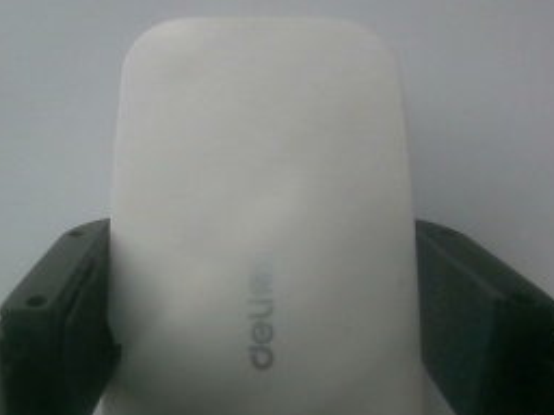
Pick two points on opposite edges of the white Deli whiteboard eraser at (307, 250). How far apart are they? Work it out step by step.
True size ≈ 5.9 cm
Edge pixels: (111, 250), (414, 250)
Apparent size = 414 - 111 = 303 px
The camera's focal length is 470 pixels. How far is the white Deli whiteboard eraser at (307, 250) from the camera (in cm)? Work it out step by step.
Depth = focal length * true size / apparent size = 470 * 5.9 / 303 = 9.2 cm
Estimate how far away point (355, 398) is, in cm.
8.6
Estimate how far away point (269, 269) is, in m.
0.091
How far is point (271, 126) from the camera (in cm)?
9.7
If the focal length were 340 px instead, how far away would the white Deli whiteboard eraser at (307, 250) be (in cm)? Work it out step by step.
Depth = focal length * true size / apparent size = 340 * 5.9 / 303 = 6.6 cm
